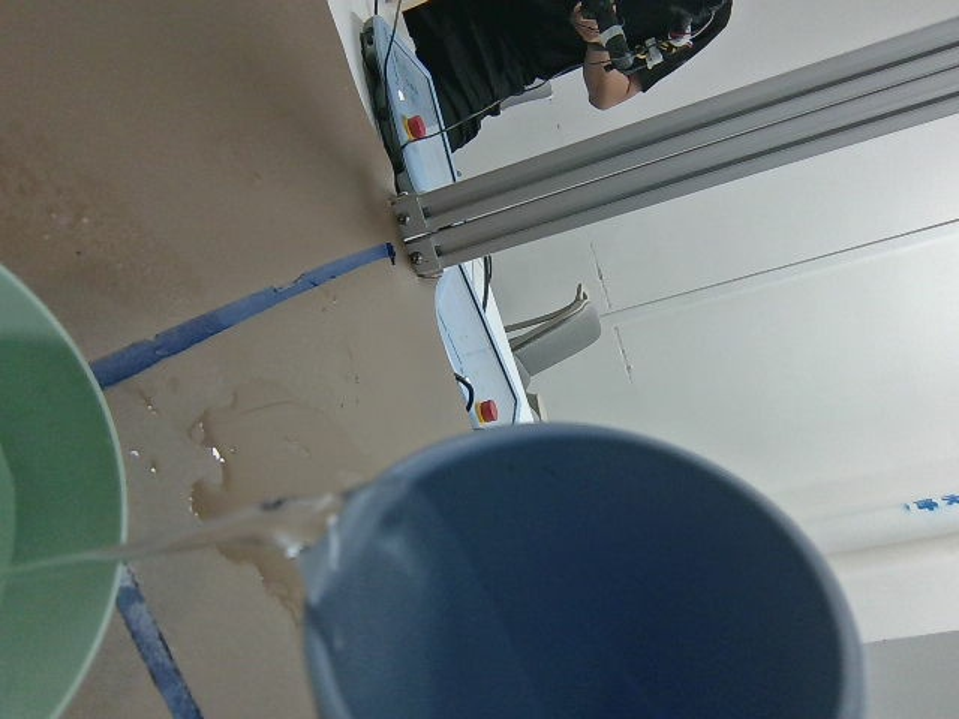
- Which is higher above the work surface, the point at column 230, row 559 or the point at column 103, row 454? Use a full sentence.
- The one that's higher is the point at column 103, row 454.
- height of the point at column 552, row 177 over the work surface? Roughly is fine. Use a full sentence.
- The point at column 552, row 177 is 13cm above the work surface.
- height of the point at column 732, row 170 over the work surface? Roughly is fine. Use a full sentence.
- The point at column 732, row 170 is 26cm above the work surface.
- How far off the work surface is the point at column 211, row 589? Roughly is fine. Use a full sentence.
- The point at column 211, row 589 is 0cm above the work surface.
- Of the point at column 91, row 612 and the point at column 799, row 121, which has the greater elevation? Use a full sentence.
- Of the point at column 91, row 612 and the point at column 799, row 121, the point at column 799, row 121 is higher.
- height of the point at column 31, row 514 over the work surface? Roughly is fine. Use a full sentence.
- The point at column 31, row 514 is 2cm above the work surface.
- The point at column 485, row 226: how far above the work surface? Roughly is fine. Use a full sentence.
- Measured up from the work surface, the point at column 485, row 226 is at 7cm.
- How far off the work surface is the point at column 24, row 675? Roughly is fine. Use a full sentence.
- The point at column 24, row 675 is 4cm above the work surface.
